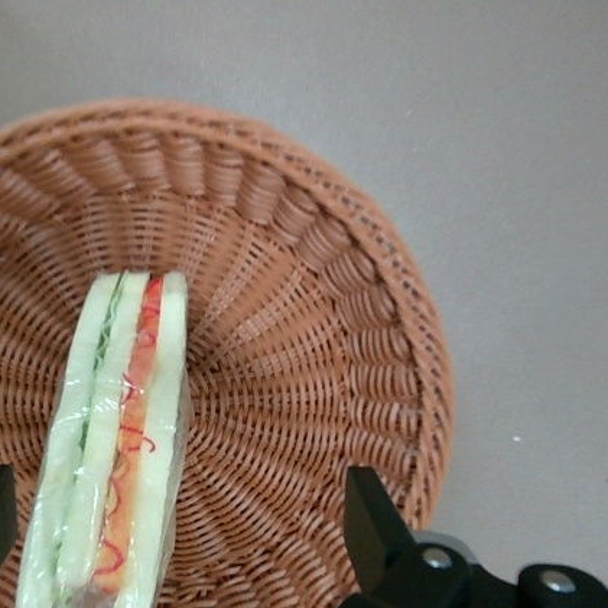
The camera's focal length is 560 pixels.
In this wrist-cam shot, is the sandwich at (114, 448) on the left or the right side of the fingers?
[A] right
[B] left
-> B
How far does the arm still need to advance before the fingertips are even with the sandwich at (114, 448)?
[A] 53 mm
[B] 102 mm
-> A
